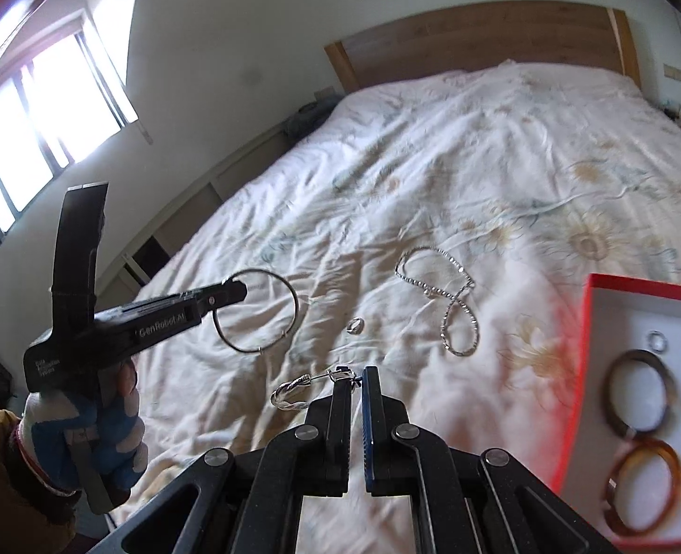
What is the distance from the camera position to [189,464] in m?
0.217

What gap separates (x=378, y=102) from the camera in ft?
3.886

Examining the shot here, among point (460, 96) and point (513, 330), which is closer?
point (513, 330)

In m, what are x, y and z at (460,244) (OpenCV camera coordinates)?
(0.140, -0.040, 0.320)

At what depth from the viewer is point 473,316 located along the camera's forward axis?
9.91 inches

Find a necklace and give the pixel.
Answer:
(452, 305)

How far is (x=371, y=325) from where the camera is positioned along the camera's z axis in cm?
29.6

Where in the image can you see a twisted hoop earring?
(292, 394)

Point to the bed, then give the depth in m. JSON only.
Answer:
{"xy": [443, 159], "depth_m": 0.470}

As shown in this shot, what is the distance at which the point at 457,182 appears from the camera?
1.385 feet

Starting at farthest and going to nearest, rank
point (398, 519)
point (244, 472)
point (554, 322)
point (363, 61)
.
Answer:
point (363, 61)
point (554, 322)
point (398, 519)
point (244, 472)

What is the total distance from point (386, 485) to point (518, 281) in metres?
0.250

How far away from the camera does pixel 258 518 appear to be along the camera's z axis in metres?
0.042

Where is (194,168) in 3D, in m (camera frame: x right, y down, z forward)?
(-0.805, -0.606, 1.367)

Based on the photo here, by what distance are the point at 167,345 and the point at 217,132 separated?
4.841 ft

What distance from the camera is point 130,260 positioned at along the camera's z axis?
1147mm

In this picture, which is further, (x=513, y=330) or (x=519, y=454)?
(x=513, y=330)

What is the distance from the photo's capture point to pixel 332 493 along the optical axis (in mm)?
61

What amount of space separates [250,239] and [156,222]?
3.359ft

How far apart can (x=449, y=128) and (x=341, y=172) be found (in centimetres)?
31.3
